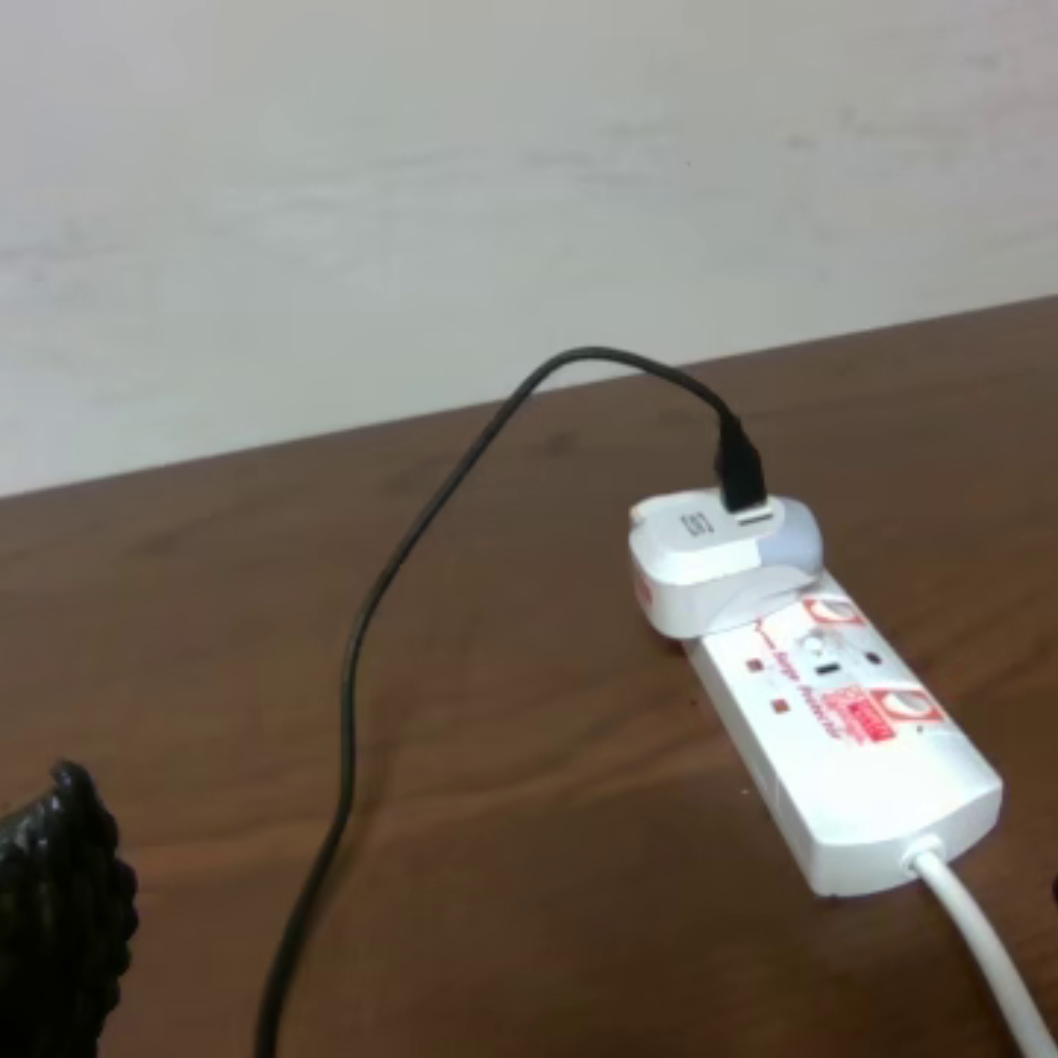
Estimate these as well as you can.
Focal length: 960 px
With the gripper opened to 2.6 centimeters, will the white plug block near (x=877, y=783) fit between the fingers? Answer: Nope
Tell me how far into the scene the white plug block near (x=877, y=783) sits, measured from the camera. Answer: 28.1 centimeters
